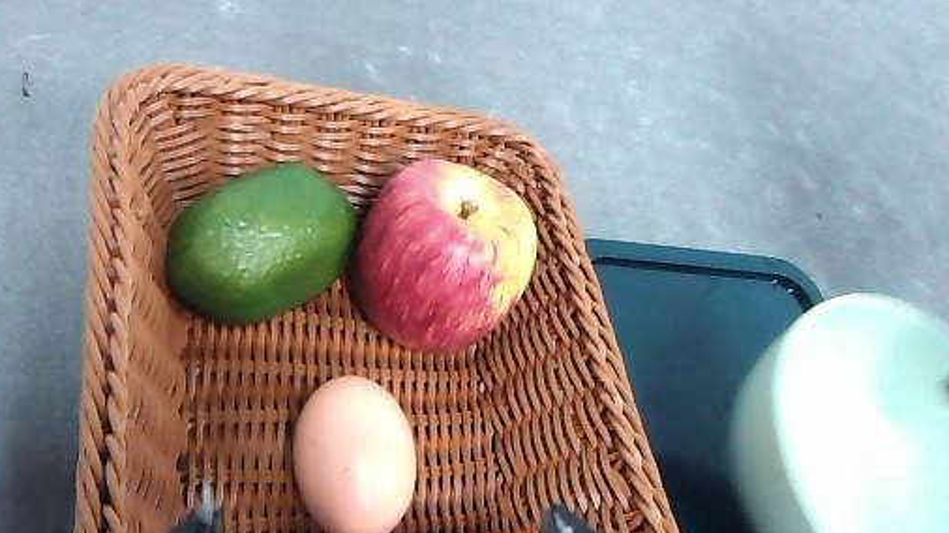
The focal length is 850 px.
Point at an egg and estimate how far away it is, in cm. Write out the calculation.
Location: (351, 447)
Edges: (293, 459), (415, 459)
Span in pixels = 415 - 293 = 122 px
True span ≈ 4.3 cm
Distance = focal length × true span / span in pixels = 850 × 4.3 / 122 = 30.0 cm
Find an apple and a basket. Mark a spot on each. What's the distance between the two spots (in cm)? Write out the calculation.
Apple: pixel (447, 246), depth ≈ 31.7 cm
Basket: pixel (526, 423), depth ≈ 34.9 cm
Offset in the image plane ≈ 7.7 cm
Depth offset = 34.9 - 31.7 = 3.2 cm
Distance = √(offset in the image plane² + depth offset²) = √(7.7² + 3.2²) = 8.3 cm
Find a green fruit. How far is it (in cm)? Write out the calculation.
Location: (263, 241)
Edges: (172, 285), (349, 203)
Span in pixels = √((349 - 172)² + (285 - 203)²) = 195 px
True span ≈ 7.5 cm
Distance = focal length × true span / span in pixels = 850 × 7.5 / 195 = 32.7 cm
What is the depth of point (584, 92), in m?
0.53
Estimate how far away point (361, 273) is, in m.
0.35
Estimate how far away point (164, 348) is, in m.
0.31
